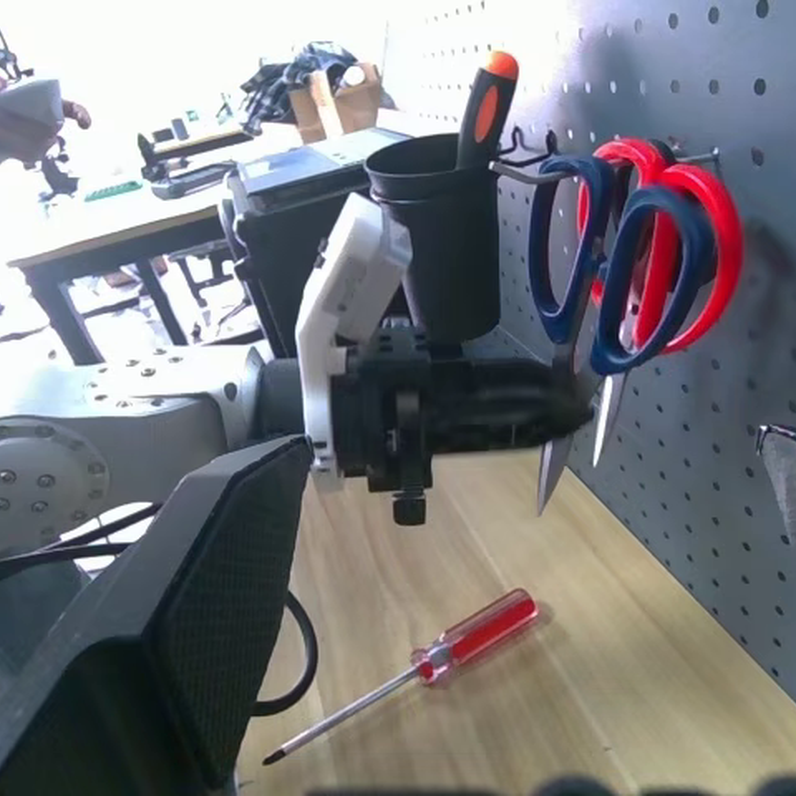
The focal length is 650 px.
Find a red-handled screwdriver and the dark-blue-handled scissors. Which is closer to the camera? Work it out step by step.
Red-handled screwdriver: at (513, 612), depth ≈ 41.4 cm
Dark-blue-handled scissors: at (561, 315), depth ≈ 29.1 cm
Depths: 29.1 < 41.4
Answer: dark-blue-handled scissors
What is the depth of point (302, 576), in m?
0.51
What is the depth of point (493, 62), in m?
0.35
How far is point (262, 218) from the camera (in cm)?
73.8
